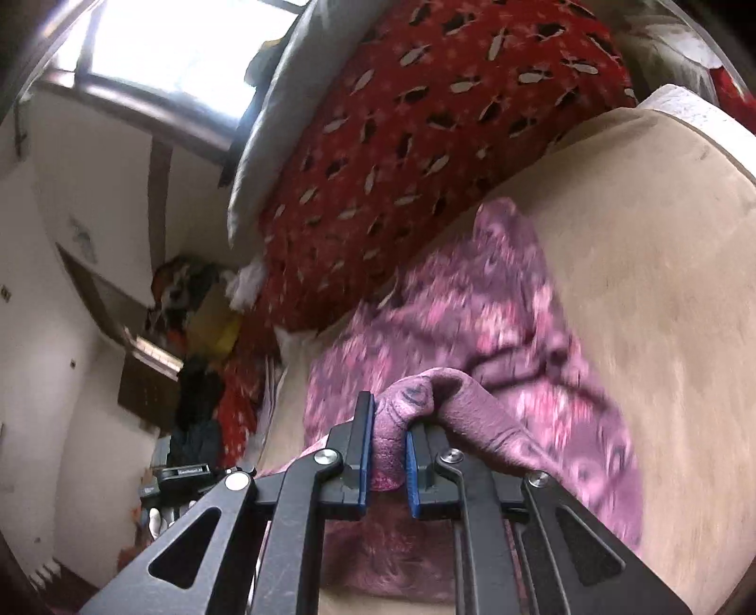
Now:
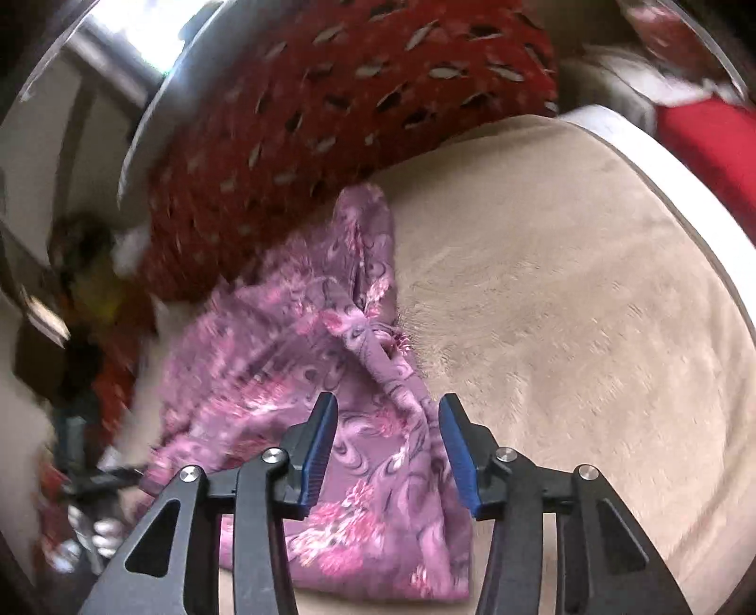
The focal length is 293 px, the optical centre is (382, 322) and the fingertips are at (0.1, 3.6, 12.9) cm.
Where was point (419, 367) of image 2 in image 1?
[594, 365]
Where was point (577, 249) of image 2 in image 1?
[701, 238]
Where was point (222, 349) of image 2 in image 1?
[378, 371]
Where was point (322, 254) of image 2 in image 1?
[479, 269]
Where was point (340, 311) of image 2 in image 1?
[512, 321]
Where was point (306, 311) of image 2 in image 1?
[476, 325]
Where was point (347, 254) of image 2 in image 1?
[508, 267]
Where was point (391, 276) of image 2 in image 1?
[551, 283]
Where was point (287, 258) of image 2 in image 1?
[432, 277]
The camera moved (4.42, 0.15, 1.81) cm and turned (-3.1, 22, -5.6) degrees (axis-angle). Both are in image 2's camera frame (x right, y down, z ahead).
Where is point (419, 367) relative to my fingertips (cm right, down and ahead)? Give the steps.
Same point in image 1: (594, 365)
Lens distortion: too large to triangulate
Estimated depth ≈ 17.6 cm
Right of the camera = (x − centre x) × depth ÷ focal length = (419 − 382) × 17.6 ÷ 293 = 2.2 cm
Down from the camera = (y − centre y) × depth ÷ focal length = (367 − 322) × 17.6 ÷ 293 = 2.7 cm
Offset = (right, down, depth) − fingertips = (2.2, 2.7, 17.6) − (0.1, 3.6, 12.9) = (2.1, -0.9, 4.7) cm
If I closed now, would that point be between the fingertips? no
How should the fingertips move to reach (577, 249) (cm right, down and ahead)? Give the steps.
Same point in image 1: (701, 238)
Lens distortion: too large to triangulate
Estimated depth ≈ 14.5 cm
Right of the camera ≈ 11.9 cm
Down from the camera ≈ -4.5 cm
Offset = (right, down, depth) − fingertips = (11.9, -4.5, 14.5) − (0.1, 3.6, 12.9) = (11.8, -8.1, 1.6) cm
If I closed now, would that point be between the fingertips? no
